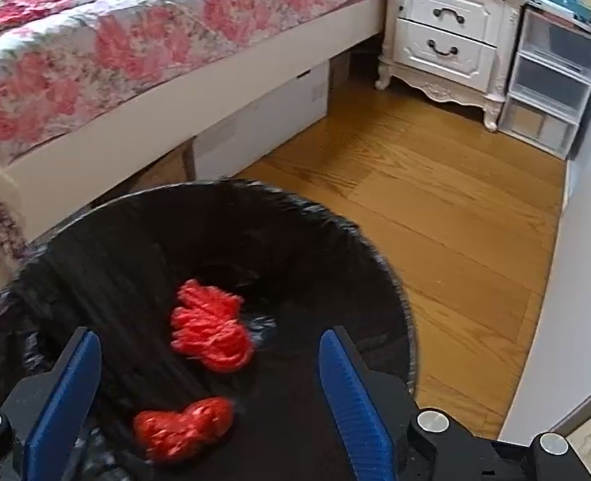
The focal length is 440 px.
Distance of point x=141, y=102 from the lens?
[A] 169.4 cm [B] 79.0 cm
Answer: [B]
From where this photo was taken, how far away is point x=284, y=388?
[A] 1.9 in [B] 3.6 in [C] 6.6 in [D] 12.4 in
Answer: [D]
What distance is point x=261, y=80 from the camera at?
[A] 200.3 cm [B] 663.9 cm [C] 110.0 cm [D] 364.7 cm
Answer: [C]
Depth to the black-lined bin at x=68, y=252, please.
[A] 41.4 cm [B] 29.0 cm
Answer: [B]
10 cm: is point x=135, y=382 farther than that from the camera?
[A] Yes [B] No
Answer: [A]
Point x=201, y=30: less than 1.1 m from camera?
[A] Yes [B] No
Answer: [A]
